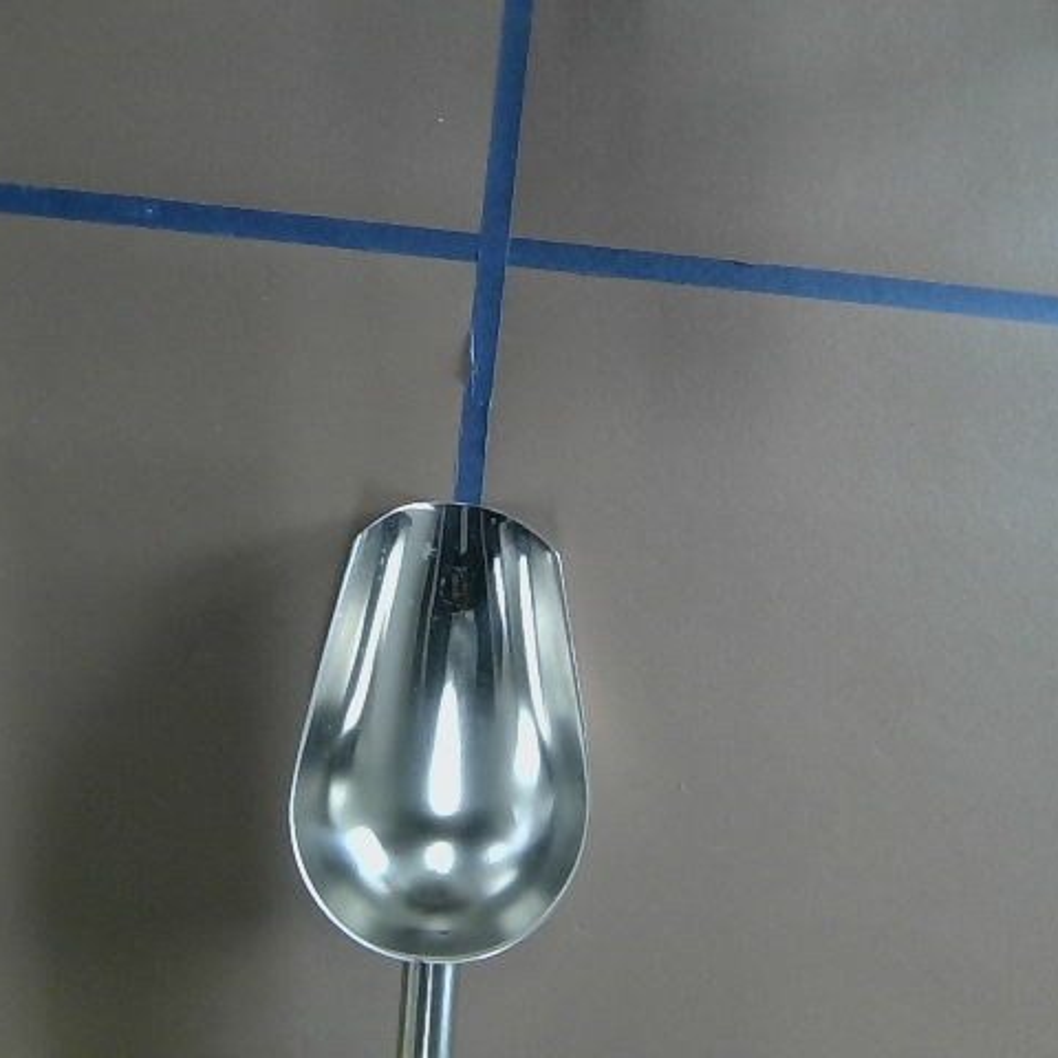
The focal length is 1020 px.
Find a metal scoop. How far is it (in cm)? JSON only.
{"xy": [437, 805], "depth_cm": 34.4}
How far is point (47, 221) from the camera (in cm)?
34.8
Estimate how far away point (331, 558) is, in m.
0.361
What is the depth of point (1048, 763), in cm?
37.8
